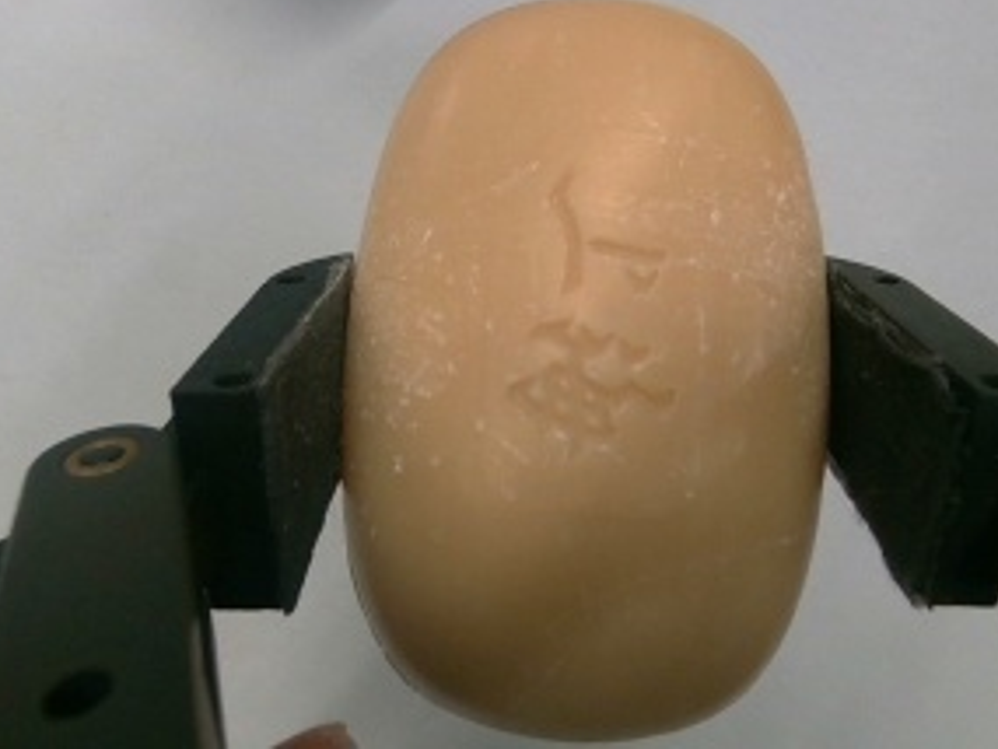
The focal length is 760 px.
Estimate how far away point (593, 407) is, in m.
0.079
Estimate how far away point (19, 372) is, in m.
0.178
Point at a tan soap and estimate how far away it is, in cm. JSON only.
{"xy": [586, 334], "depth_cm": 8.0}
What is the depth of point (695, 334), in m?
0.082
